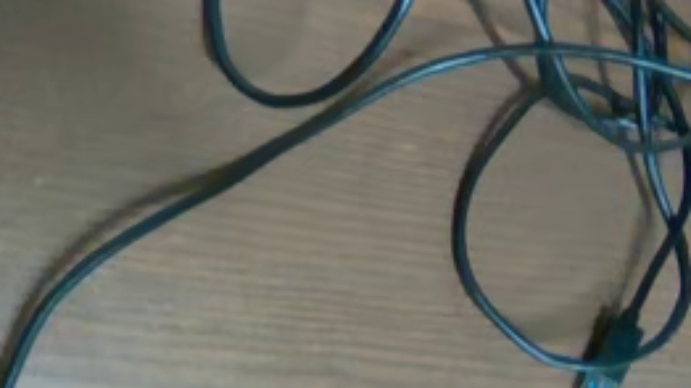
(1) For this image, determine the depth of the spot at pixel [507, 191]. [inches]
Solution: 14.4 in
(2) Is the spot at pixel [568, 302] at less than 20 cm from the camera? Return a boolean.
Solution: false
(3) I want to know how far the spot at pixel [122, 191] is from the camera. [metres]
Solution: 0.268 m
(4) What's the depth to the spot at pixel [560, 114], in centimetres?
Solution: 38.7 cm
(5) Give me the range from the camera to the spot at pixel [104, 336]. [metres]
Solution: 0.260 m
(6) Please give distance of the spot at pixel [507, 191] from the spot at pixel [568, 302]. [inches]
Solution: 2.2 in
